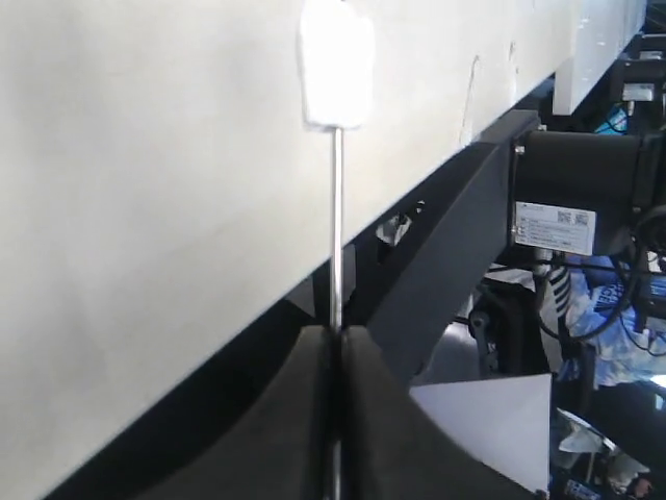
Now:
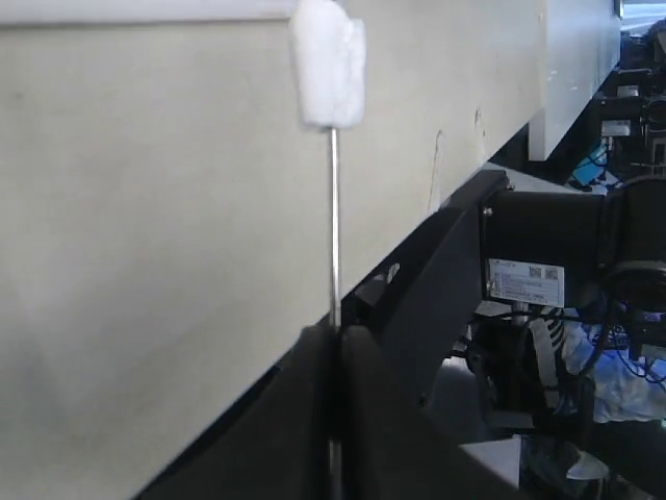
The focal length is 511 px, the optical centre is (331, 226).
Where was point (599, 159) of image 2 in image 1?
[618, 126]
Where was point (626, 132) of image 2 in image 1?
[649, 97]
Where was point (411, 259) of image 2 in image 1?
[437, 195]
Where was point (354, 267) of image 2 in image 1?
[384, 188]
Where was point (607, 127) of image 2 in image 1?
[629, 90]
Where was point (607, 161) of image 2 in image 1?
[626, 128]
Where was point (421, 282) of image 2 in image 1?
[446, 219]
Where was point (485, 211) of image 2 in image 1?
[517, 150]
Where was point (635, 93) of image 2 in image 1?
[658, 58]
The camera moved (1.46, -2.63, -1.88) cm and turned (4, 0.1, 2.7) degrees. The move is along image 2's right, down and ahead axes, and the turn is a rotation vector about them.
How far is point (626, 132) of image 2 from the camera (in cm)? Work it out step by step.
Same point in image 1: (649, 97)
Lens distortion: small
Corrected for the turn = (649, 97) rotated by (-4, -0.1, -2.7) degrees = (637, 120)
Parallax in y = 120 − 132 = -12 px
Pixels from centre = 120 − 226 = -106 px
Depth = (focal length × move down − pixels from centre × move ahead) ÷ parallax = (511 × (-2.63) − (-106) × (-1.88)) ÷ (-12) = (-1343.93 − 199.28) ÷ (-12) = -1543.21 ÷ (-12) = 128.6 cm
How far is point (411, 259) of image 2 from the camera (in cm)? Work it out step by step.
Same point in image 1: (437, 195)
Lens distortion: small
Corrected for the turn = (437, 195) rotated by (-4, -0.1, -2.7) degrees = (435, 226)
Parallax in y = 226 − 259 = -33 px
Pixels from centre = 226 − 226 = 0 px
Depth = (focal length × move down − pixels from centre × move ahead) ÷ parallax = (511 × (-2.63) − 0 × (-1.88)) ÷ (-33) = (-1343.93 − 0) ÷ (-33) = -1343.93 ÷ (-33) = 40.7 cm
